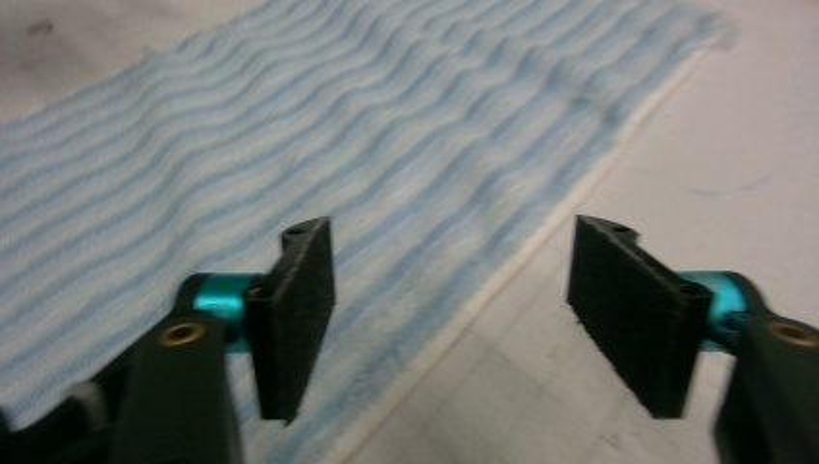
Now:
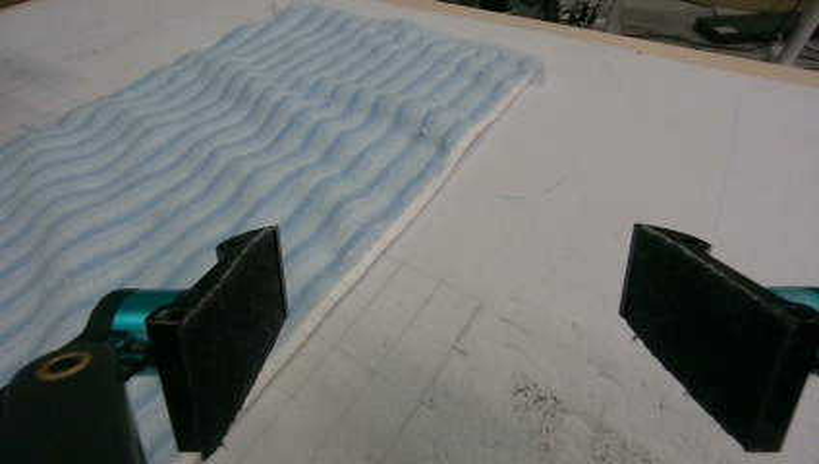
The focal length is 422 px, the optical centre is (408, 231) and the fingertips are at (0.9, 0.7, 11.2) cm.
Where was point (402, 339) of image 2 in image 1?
[575, 351]
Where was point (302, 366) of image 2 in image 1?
[455, 367]
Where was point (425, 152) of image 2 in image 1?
[589, 122]
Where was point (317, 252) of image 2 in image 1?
[468, 231]
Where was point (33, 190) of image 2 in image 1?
[159, 121]
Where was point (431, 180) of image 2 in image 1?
[599, 158]
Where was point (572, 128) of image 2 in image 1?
[777, 110]
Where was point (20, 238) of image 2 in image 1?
[147, 173]
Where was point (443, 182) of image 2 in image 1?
[614, 163]
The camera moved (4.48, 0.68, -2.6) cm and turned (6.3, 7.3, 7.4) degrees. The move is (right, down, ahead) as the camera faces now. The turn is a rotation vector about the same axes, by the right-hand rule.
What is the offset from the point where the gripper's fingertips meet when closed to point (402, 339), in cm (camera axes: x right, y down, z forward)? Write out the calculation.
Match in image 1: (575, 351)
Lens distortion: small
With the camera's turn undone = (575, 351) rotated by (-6.3, -7.3, -7.4) degrees = (537, 377)
Disparity in x = 537 − 402 = 135 px
Pixels from centre = 537 − 408 = 129 px
Depth = (focal length × move right − pixels from centre × move ahead) / disparity = (422 × 4.48 − 129 × (-2.6)) / 135 = (1890.56 − (-335.4)) / 135 = 2225.96 / 135 = 16.5 cm
Right of the camera = (x − centre x) × depth / focal length = (402 − 408) × 16.5 / 422 = -0.2 cm
Down from the camera = (y − centre y) × depth / focal length = (339 − 231) × 16.5 / 422 = 4.2 cm
Offset = (right, down, depth) − fingertips = (-0.2, 4.2, 16.5) − (0.9, 0.7, 11.2) = (-1.1, 3.5, 5.3) cm
Between the fingers? no
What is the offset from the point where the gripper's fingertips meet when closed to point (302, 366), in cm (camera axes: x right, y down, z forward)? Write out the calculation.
Match in image 1: (455, 367)
Lens distortion: small
With the camera's turn undone = (455, 367) rotated by (-6.3, -7.3, -7.4) degrees = (423, 415)
Disparity in x = 423 − 302 = 121 px
Pixels from centre = 423 − 408 = 15 px
Depth = (focal length × move right − pixels from centre × move ahead) / disparity = (422 × 4.48 − 15 × (-2.6)) / 121 = (1890.56 − (-39)) / 121 = 1929.56 / 121 = 15.9 cm
Right of the camera = (x − centre x) × depth / focal length = (302 − 408) × 15.9 / 422 = -4.0 cm
Down from the camera = (y − centre y) × depth / focal length = (366 − 231) × 15.9 / 422 = 5.1 cm
Offset = (right, down, depth) − fingertips = (-4.0, 5.1, 15.9) − (0.9, 0.7, 11.2) = (-4.9, 4.4, 4.7) cm
Between the fingers? no
